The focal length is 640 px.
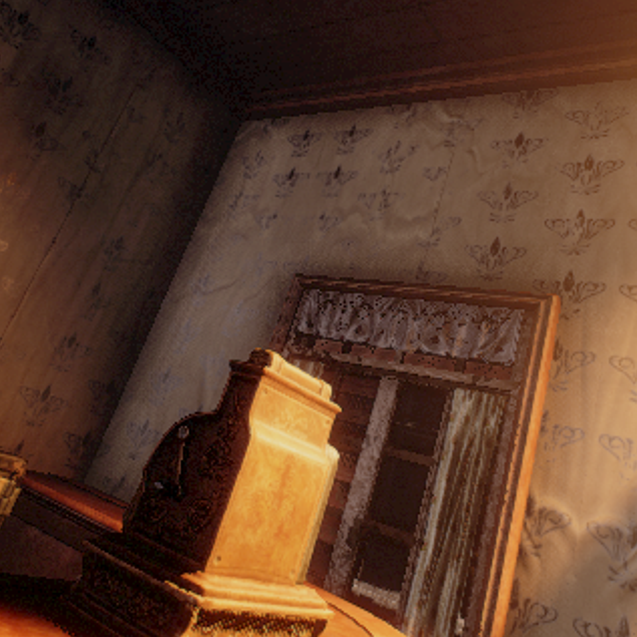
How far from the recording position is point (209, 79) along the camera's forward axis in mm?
4513

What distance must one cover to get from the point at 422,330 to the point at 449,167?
3.37 ft

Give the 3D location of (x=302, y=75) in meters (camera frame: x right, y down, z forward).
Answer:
(-0.11, -1.76, 4.42)

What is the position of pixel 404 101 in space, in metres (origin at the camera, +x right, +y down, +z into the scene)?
(0.57, -1.42, 4.00)

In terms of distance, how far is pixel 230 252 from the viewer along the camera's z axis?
4.40 m

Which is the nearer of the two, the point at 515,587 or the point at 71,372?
the point at 515,587

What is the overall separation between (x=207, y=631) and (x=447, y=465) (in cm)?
176

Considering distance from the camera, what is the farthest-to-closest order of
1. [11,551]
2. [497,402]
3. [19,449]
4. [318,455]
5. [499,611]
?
[19,449]
[11,551]
[497,402]
[499,611]
[318,455]

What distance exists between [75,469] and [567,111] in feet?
11.9

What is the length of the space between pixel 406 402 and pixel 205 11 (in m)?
3.18

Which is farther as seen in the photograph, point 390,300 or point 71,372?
point 71,372

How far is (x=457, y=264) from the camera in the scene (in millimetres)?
3362

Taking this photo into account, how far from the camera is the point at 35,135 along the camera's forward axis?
3.70m

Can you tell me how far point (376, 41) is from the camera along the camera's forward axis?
12.5ft

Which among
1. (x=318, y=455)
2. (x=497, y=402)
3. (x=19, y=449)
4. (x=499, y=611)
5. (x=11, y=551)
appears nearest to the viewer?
(x=318, y=455)

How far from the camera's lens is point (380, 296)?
11.4ft

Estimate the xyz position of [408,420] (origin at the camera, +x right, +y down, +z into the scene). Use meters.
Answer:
(0.69, 0.73, 4.99)

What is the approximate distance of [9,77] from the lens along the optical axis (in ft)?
11.6

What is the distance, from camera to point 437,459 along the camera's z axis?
3.07 m

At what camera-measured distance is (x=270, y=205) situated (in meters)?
4.36

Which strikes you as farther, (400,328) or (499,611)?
(400,328)

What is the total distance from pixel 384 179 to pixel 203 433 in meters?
2.68

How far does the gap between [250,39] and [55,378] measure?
2520mm
